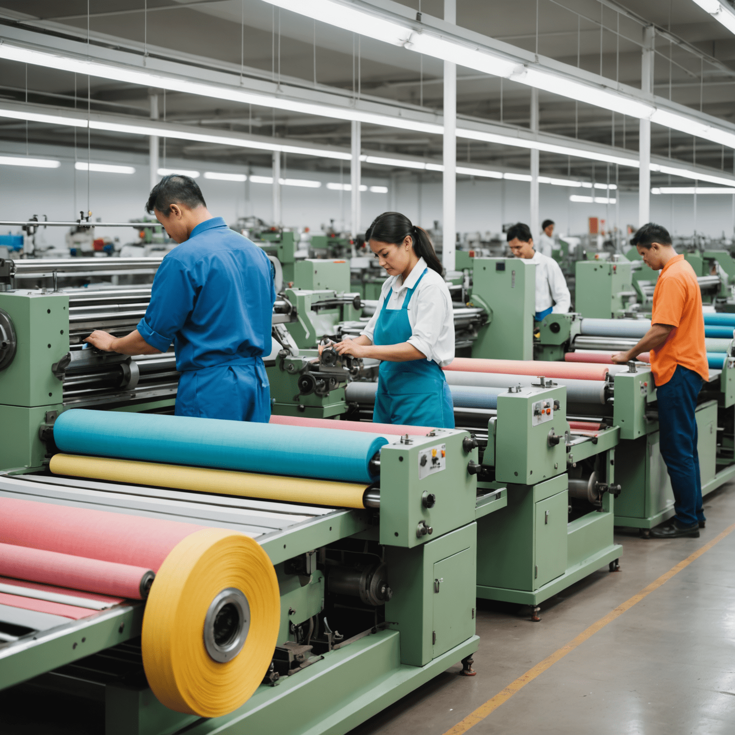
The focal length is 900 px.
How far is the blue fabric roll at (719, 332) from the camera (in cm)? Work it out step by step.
Edge pixels: (704, 329), (734, 330)
Real size ~ 20.8 cm
Size in pixels = sqrt((734 - 704)**2 + (330 - 329)**2) = 30 px
Depth = focal length * real size / size in pixels = 900 * 20.8 / 30 = 624.0 cm
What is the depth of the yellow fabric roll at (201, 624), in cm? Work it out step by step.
Edge pixels: (210, 528), (210, 717)
Real size ~ 39.3 cm
Size in pixels = 717 - 528 = 189 px
Depth = focal length * real size / size in pixels = 900 * 39.3 / 189 = 187.1 cm
